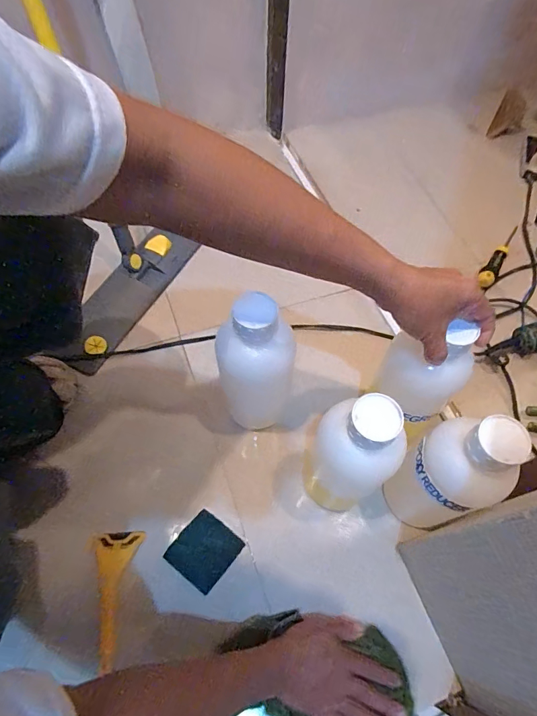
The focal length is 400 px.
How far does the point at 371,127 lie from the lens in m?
1.021

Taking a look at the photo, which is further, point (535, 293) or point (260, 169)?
point (535, 293)

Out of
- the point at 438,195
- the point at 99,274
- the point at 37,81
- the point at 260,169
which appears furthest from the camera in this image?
the point at 438,195

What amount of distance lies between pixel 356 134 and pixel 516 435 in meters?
0.919

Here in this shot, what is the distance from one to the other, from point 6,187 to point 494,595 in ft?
1.505

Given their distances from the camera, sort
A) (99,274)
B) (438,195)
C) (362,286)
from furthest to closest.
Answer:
(438,195) → (99,274) → (362,286)

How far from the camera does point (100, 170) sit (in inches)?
9.92

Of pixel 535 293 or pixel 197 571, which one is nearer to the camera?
pixel 197 571

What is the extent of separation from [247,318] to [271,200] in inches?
4.88

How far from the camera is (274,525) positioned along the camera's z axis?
1.668 feet

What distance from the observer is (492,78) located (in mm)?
1048

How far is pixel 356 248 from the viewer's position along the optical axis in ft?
1.081

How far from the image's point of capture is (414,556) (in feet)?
1.507

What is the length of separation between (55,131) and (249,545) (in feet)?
1.503

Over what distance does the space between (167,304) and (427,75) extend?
3.273 ft

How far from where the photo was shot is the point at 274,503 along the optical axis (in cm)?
52.4

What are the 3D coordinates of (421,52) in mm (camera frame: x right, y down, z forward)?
(401, -785, 1118)

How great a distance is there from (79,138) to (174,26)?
921mm

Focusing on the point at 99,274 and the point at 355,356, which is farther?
the point at 99,274

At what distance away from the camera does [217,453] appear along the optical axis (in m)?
0.561

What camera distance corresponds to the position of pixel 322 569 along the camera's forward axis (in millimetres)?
480

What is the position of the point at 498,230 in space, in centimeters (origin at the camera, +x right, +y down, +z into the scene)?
(49.7, -26.6, 87.2)

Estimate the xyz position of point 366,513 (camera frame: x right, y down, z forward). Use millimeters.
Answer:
(134, 217, 515)
